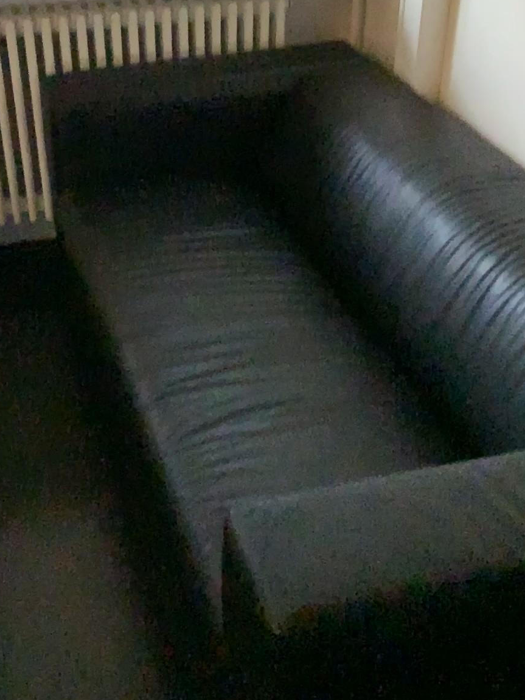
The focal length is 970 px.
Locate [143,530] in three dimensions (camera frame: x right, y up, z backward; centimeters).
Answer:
(-20, -31, -169)

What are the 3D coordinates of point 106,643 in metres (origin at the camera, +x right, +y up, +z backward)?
(-0.28, -0.53, -1.80)

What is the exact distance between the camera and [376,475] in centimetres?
157

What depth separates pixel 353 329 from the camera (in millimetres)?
1907

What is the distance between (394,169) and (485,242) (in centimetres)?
32

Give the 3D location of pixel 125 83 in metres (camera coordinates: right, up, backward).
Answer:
(-0.34, 0.66, -2.34)

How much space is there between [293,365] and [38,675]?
0.70 m

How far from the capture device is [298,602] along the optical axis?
1088 millimetres

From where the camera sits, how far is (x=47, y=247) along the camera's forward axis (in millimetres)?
2915

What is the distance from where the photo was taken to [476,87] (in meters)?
2.17

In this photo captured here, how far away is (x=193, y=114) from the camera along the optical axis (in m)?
2.42

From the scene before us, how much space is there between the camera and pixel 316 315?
191cm

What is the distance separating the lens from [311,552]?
3.70 feet

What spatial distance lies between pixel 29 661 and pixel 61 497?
40 cm

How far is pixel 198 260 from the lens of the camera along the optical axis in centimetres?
205
